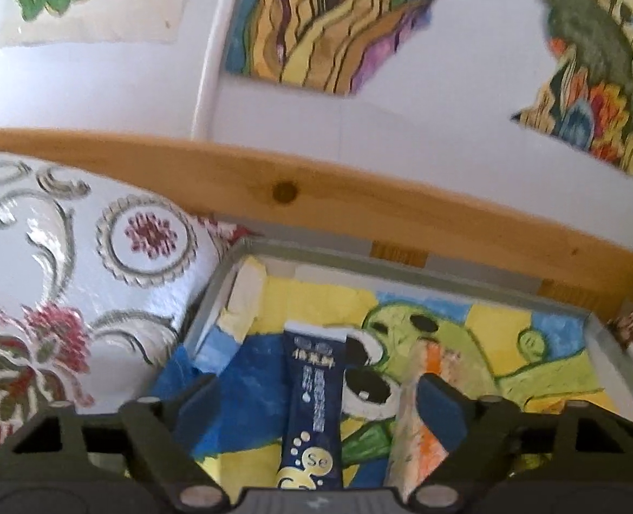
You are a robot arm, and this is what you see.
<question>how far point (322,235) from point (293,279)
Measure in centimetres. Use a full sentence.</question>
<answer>Going straight from point (322,235) to point (293,279) covers 4.3 cm.</answer>
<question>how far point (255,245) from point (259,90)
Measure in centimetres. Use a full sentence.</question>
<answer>Going straight from point (255,245) to point (259,90) covers 14.9 cm.</answer>
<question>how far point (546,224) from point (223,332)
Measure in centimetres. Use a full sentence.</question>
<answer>Going straight from point (546,224) to point (223,332) covers 29.7 cm.</answer>
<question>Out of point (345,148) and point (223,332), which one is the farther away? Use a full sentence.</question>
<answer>Of point (345,148) and point (223,332), the more remote from the camera is point (345,148).</answer>
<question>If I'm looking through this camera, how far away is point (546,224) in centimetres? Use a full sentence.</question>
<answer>Looking through the camera, point (546,224) is about 33.1 cm away.</answer>
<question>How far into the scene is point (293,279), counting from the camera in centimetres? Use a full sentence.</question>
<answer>Point (293,279) sits 32.4 cm from the camera.</answer>
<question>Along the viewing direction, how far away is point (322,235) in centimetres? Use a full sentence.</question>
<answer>Looking through the camera, point (322,235) is about 32.9 cm away.</answer>
